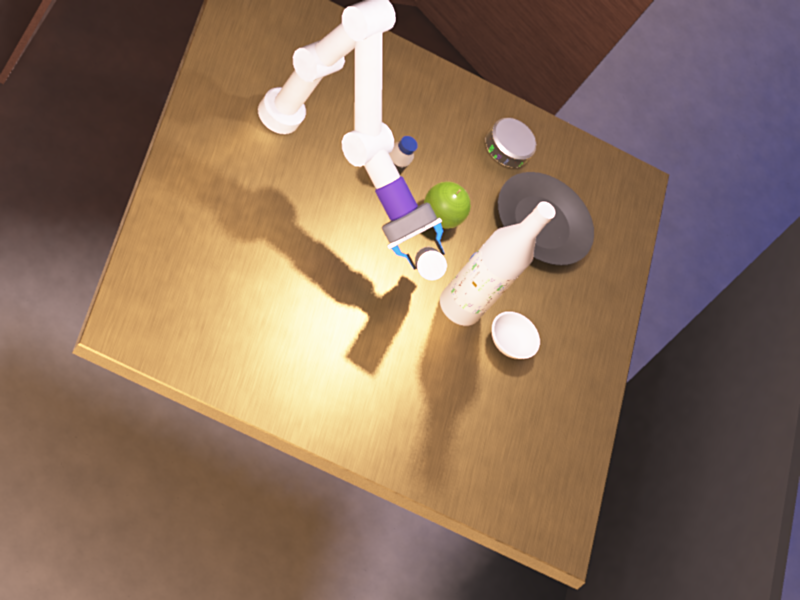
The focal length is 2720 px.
<question>What's the range from the camera to the plate located at (562, 230)? In metres, please. A rough figure will do.</question>
<answer>4.7</answer>
<question>The bottle located at (493, 268) is it farther from camera than the point at (338, 0)? Answer yes or no.</question>
<answer>No</answer>
<question>The point at (473, 295): less than 7 meters from camera? Answer yes or no.</question>
<answer>Yes</answer>
<question>Which is closer to the camera if you compare the point at (542, 91) and the point at (321, 41)?</question>
<answer>point at (321, 41)</answer>
<question>distance the plate located at (562, 230) and the can located at (510, 142)
In metres, please. A rough figure will do.</question>
<answer>0.2</answer>
<question>What depth would a depth sensor at the camera report for the can located at (510, 142)? In metres, please. A rough figure will do.</question>
<answer>4.7</answer>
<question>Determine the distance from the point at (338, 0) to the bowl located at (515, 335). In metres, please. A rough figure will do.</question>
<answer>1.4</answer>
<question>How far does the bowl located at (515, 335) lie from the point of view of this shot? In metres, please. A rough figure will do.</question>
<answer>4.5</answer>
